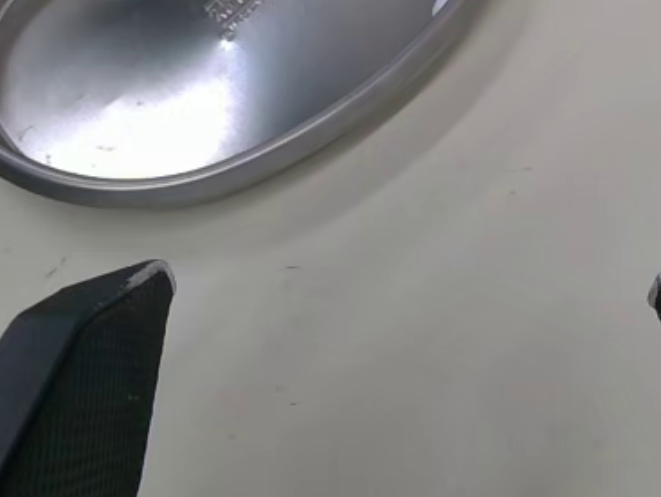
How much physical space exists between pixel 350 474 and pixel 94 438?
0.097 m

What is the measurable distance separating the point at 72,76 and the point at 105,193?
0.178 ft

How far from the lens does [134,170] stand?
7.47 inches

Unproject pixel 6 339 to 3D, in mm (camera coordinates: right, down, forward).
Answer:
(-32, 9, 71)

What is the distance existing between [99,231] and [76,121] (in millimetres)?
32

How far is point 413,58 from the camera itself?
18.0cm

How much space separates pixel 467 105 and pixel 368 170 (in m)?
0.034

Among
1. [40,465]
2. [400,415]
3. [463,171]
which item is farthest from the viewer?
[463,171]

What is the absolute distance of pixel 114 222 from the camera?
19.1 cm

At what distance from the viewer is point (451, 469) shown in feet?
0.514

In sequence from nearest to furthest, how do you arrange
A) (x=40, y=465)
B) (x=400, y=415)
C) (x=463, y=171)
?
(x=40, y=465) → (x=400, y=415) → (x=463, y=171)

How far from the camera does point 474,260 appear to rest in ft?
0.589

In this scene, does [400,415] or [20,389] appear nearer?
[20,389]

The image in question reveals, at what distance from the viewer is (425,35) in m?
0.182

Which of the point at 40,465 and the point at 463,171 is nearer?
the point at 40,465

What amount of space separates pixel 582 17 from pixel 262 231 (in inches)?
4.48

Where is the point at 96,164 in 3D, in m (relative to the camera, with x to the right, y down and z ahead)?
(-0.063, -0.022, 0.191)

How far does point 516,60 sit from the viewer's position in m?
0.200

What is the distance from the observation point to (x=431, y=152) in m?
0.192

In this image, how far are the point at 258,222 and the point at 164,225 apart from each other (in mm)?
25

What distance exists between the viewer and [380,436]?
16.3 centimetres

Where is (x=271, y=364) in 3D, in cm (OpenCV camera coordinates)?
(-1.4, 2.8, 17.3)

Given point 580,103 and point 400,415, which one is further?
point 580,103
